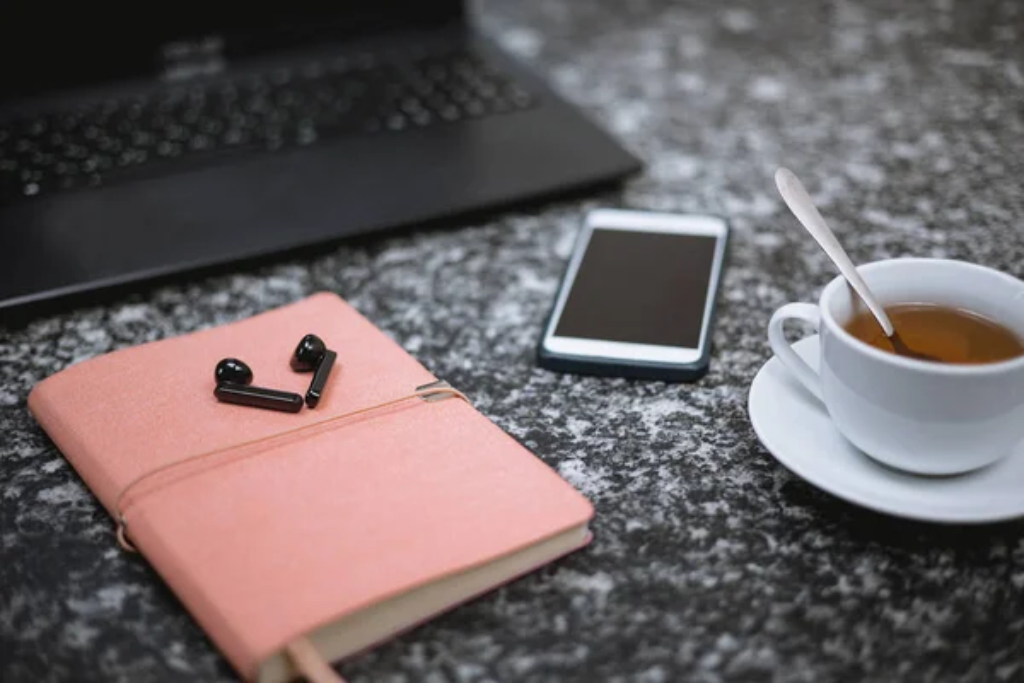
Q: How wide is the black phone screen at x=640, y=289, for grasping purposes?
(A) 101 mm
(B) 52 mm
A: B
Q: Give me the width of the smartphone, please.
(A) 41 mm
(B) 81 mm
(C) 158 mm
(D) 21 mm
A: B
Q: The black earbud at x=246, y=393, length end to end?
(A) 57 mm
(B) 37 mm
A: B
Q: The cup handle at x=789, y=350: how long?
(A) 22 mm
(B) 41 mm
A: B
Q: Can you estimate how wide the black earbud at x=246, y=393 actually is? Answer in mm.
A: 14 mm
